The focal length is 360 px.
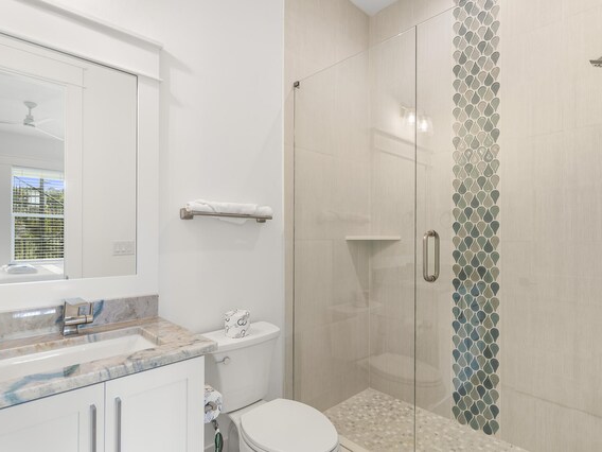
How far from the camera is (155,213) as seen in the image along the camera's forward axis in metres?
1.62

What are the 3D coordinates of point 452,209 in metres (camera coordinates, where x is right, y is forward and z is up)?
(0.75, 1.76, 0.08)

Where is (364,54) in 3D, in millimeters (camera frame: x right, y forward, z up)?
(358, 2023, 969)

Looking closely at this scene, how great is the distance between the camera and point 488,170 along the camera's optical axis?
1.76 metres

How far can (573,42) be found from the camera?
1579mm

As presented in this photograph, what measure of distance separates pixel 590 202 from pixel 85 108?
84.3 inches

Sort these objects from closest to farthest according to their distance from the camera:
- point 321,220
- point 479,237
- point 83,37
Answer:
1. point 83,37
2. point 479,237
3. point 321,220

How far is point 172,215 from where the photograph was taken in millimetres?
1687

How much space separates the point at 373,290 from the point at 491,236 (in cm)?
68

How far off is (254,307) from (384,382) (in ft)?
2.79

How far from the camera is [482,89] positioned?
5.97 ft

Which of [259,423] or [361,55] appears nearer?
[259,423]

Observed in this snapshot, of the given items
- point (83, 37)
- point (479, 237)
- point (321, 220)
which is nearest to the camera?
point (83, 37)

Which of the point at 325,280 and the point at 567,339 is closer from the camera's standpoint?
the point at 567,339

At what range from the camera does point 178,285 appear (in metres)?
1.70

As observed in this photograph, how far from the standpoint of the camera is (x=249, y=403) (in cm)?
170

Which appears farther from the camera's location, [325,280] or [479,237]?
[325,280]

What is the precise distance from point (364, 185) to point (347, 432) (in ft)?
4.58

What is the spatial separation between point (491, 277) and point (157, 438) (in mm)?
1587

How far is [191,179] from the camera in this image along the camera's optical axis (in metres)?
1.75

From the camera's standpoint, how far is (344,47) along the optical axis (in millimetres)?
2492

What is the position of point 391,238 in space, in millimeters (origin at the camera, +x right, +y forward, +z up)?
(490, 1925, -66)

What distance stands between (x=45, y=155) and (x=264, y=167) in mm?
1014
